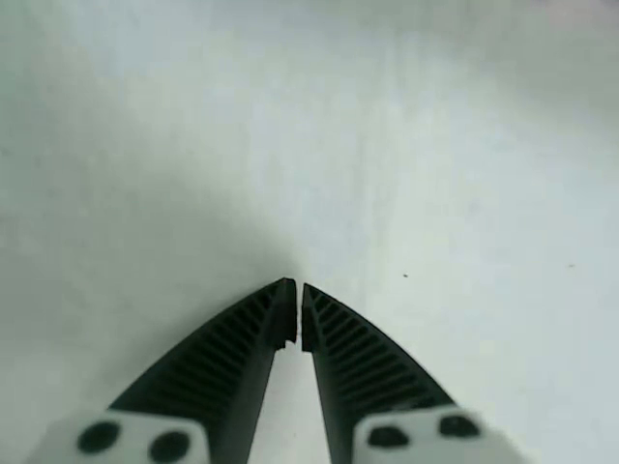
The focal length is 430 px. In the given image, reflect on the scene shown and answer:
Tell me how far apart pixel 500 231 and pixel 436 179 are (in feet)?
0.087

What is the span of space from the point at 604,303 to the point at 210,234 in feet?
0.419

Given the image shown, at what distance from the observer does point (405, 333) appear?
5.20 inches

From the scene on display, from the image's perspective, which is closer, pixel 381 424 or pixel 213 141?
pixel 381 424

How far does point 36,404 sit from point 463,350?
12.2cm

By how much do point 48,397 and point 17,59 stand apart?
0.087 meters

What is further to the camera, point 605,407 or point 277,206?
point 605,407

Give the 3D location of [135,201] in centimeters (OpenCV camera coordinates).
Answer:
(-4.8, -0.8, 11.4)

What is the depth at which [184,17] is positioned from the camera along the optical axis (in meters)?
0.111

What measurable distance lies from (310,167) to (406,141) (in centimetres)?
2.9

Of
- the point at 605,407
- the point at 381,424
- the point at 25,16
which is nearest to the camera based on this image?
the point at 381,424

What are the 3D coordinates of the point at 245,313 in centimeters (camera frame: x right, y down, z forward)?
(-1.8, 2.0, 10.9)

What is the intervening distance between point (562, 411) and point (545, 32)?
0.395 feet

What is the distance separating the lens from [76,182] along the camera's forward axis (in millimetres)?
111

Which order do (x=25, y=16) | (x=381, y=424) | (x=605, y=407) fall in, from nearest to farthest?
(x=381, y=424)
(x=25, y=16)
(x=605, y=407)

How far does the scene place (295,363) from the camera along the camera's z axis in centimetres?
12.7

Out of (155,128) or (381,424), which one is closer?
(381,424)

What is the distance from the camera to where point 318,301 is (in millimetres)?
115

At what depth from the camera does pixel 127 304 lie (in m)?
0.117

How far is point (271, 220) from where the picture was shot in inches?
4.77

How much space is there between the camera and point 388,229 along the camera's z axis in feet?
0.418

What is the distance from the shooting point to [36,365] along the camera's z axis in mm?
115

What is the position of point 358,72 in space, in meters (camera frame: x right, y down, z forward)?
(0.011, -0.044, 0.120)
